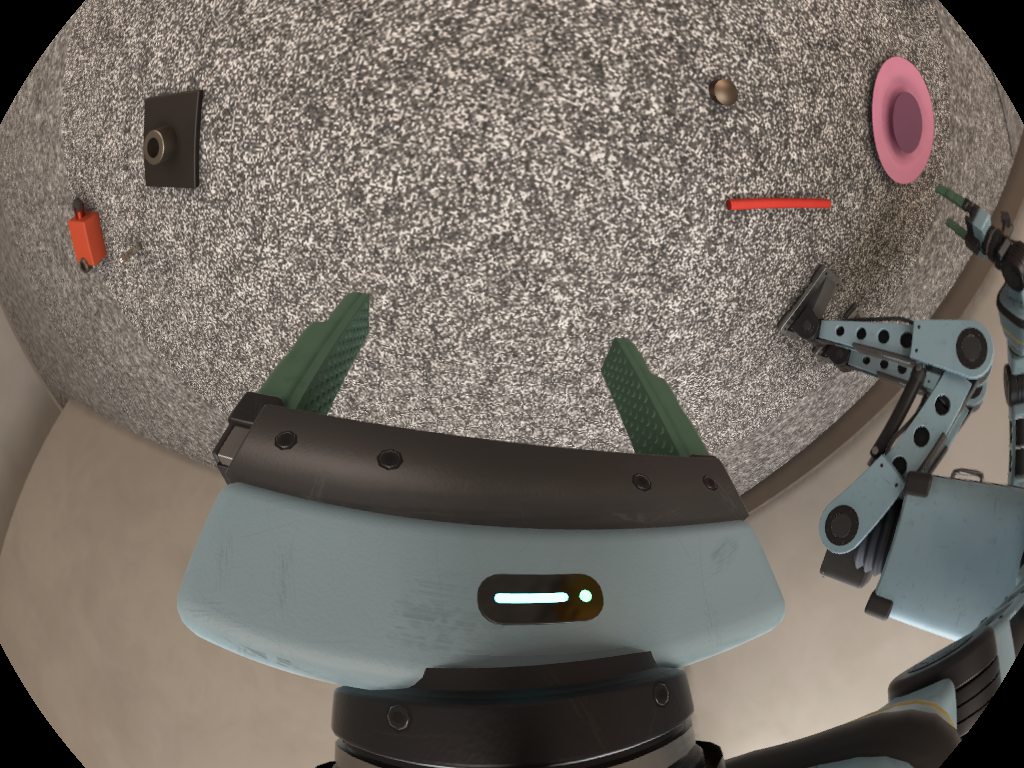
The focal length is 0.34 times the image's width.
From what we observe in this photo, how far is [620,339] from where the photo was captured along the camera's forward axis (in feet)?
0.505

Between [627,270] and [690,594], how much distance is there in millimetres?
597

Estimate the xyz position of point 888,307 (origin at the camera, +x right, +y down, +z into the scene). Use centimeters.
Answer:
(110.9, -22.5, 56.2)

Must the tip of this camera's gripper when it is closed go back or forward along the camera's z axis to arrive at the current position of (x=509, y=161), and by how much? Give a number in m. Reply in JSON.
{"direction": "forward", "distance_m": 0.282}

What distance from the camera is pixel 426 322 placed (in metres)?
0.643

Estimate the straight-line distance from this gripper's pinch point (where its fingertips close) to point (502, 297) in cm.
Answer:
47.6

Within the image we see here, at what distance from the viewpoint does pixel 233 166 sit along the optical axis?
37.1cm

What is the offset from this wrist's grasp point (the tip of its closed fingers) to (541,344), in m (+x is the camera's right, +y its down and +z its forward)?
(0.067, -0.057, 0.538)

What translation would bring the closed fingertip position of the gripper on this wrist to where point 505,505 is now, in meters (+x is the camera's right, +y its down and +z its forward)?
(0.007, 0.043, -0.094)

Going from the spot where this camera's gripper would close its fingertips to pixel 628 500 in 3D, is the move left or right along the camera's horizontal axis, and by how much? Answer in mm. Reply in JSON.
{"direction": "right", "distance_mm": 31}

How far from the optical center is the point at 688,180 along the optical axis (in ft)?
1.436

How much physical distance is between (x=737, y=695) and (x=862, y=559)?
1.317 m

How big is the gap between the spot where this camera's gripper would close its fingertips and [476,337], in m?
0.530

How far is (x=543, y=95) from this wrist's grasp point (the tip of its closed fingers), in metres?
0.431

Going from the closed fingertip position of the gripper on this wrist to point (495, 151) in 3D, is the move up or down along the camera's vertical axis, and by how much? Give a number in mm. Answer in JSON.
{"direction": "up", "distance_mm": 313}

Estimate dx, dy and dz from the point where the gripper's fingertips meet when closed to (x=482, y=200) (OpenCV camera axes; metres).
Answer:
(-0.037, -0.258, 0.326)

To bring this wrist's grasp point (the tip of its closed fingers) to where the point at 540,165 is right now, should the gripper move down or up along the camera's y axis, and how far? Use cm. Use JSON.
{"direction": "up", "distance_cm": 29.8}

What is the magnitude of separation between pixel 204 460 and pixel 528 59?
1.782 metres

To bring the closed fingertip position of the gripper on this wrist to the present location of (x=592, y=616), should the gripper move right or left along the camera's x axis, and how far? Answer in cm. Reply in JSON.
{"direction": "right", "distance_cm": 2.0}

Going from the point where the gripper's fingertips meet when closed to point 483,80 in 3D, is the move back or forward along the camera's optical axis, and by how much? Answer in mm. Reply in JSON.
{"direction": "forward", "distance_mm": 190}
